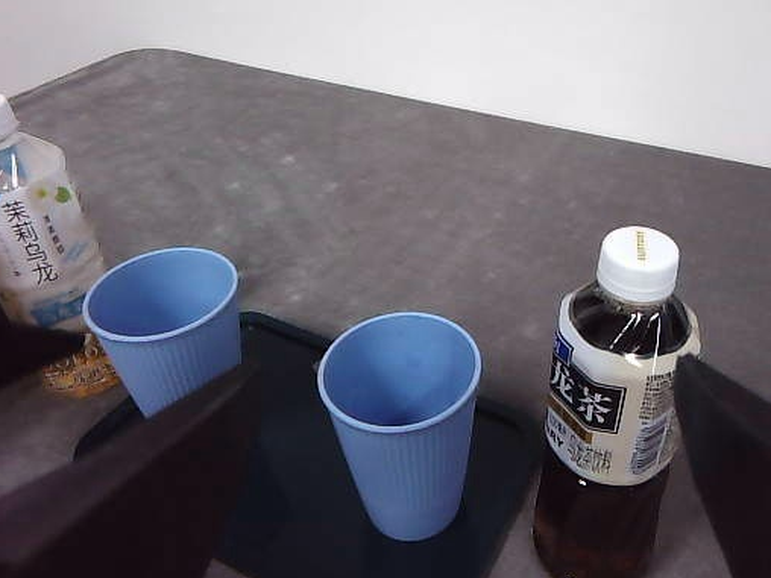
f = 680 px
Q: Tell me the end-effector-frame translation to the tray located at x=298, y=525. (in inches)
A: Left by 3.8 inches, down by 9.2 inches and forward by 7.8 inches
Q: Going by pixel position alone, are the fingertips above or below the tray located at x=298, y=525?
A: Above
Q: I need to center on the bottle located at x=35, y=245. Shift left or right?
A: Left
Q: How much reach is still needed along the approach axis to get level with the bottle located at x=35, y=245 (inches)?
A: 10.4 inches
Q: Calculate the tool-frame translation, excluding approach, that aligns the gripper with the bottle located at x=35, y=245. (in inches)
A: Left by 9.9 inches and down by 3.5 inches
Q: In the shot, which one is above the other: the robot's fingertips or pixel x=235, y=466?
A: The robot's fingertips
